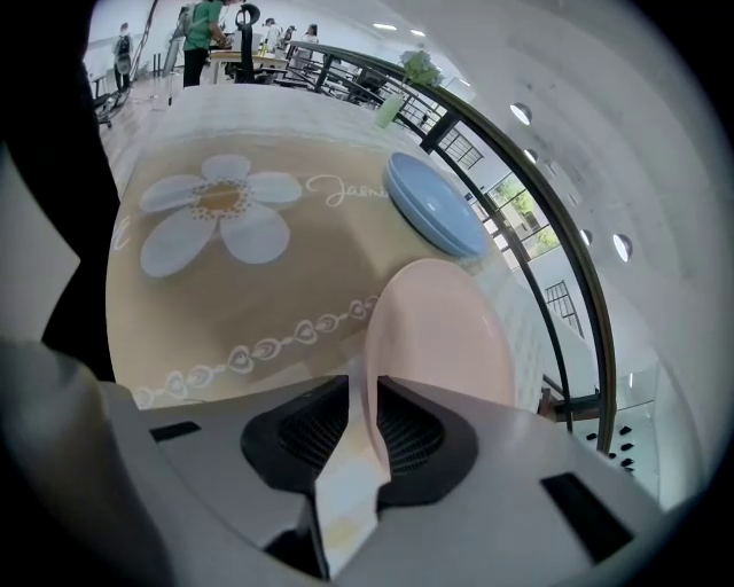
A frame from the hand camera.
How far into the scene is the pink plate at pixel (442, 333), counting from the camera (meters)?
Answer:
0.177 meters
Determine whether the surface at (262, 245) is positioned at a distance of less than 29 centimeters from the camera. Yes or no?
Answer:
yes
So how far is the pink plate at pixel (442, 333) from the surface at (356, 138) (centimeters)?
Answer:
44.0 centimeters
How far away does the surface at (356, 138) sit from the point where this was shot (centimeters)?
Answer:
32.1 centimeters
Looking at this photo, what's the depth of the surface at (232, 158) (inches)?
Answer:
6.0 inches
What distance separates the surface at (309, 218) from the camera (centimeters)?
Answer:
17.4 centimeters
